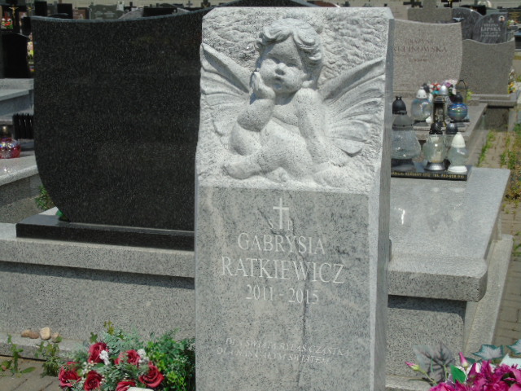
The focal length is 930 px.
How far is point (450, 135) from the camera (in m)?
5.25
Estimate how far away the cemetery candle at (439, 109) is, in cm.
750.0
